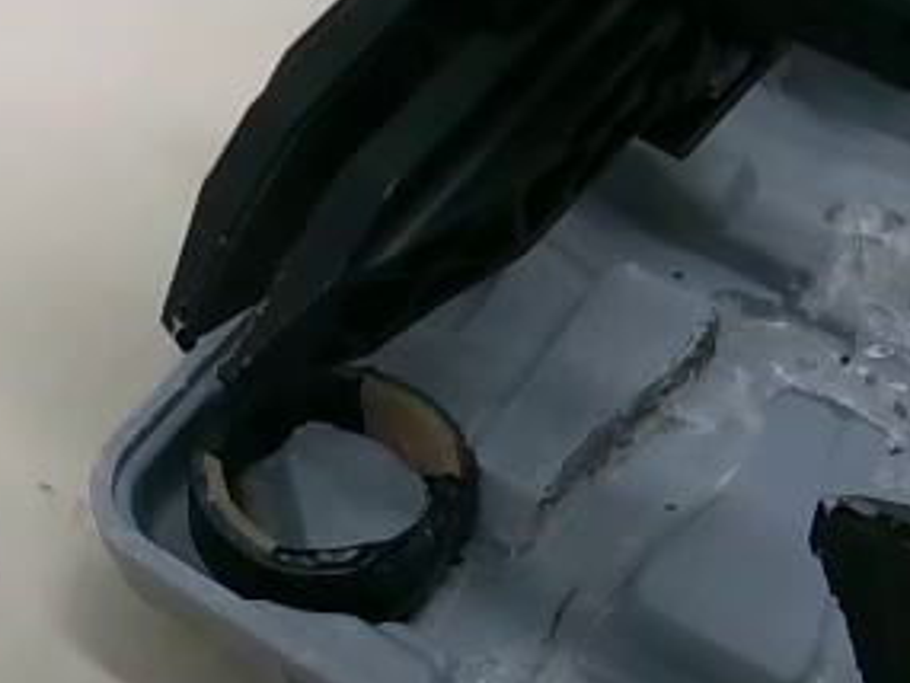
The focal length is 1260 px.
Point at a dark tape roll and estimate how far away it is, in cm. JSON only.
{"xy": [381, 579], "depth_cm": 17.1}
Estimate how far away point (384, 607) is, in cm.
17.4
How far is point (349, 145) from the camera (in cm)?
16.5
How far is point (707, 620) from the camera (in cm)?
17.7
